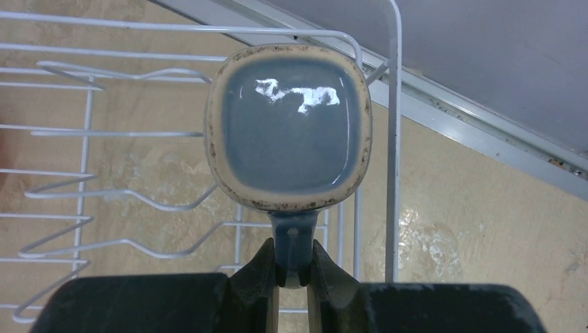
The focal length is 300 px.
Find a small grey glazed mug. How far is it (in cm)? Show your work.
Position in the image: (288, 116)
Edges: (209, 166), (367, 166)
Size in the image = 367 - 209 = 158 px
Physical size: about 4.3 cm
Distance = focal length * physical size / size in the image = 300 * 4.3 / 158 = 8.2 cm
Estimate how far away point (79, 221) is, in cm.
22.5
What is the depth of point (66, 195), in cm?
22.6
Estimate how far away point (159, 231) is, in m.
0.229
